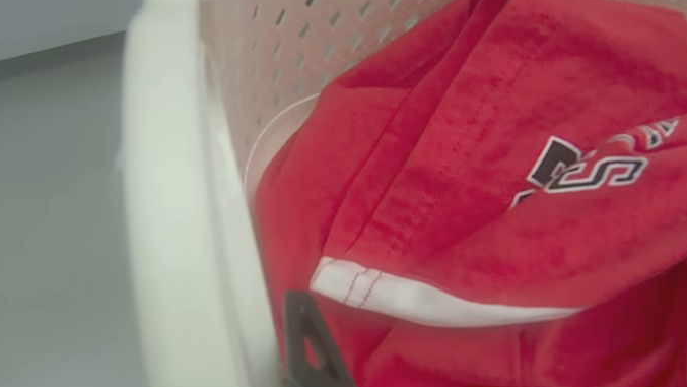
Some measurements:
**Give the depth of the surface at <13, 204> relative to the camera.**
15.6 inches

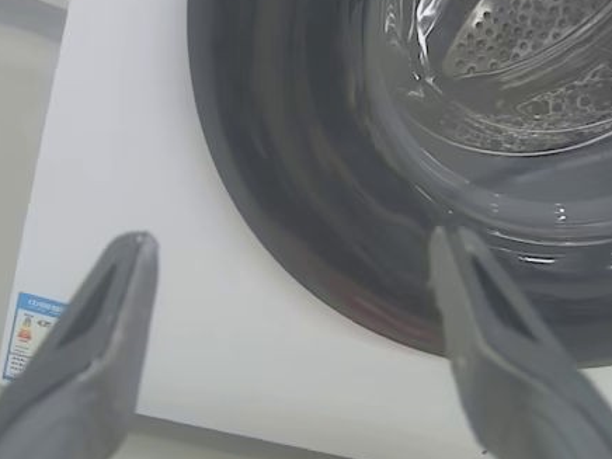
**Give the depth of the surface at <243, 263> relative to the camera.**
19.8 inches

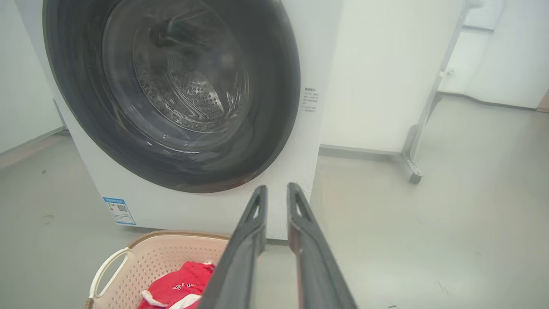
**Give the depth of the surface at <234, 22> relative to the camera.**
13.4 inches

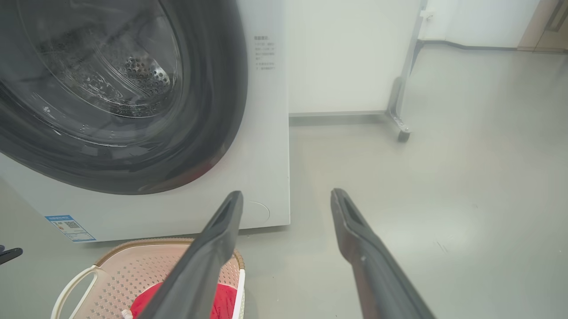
**Give the depth of the surface at <320, 239> relative to the camera.**
23.4 inches

